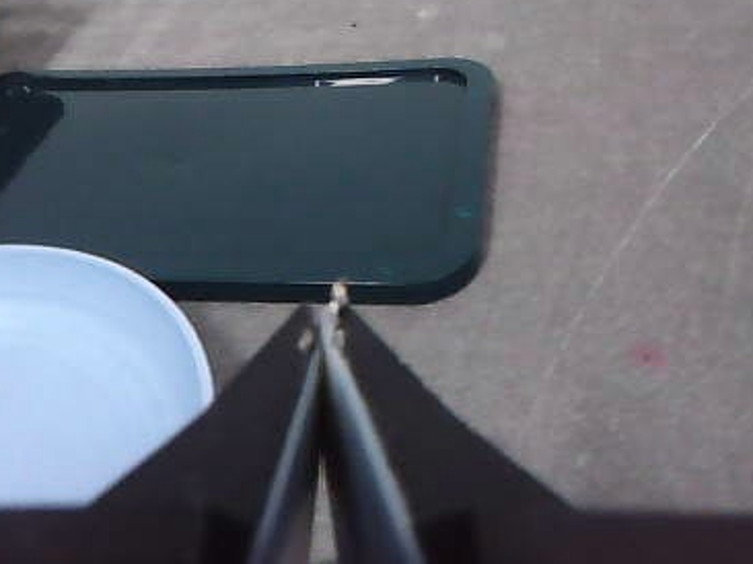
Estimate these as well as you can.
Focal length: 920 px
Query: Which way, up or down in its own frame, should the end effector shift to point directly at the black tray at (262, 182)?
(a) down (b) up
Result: a
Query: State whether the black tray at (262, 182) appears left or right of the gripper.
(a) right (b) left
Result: b
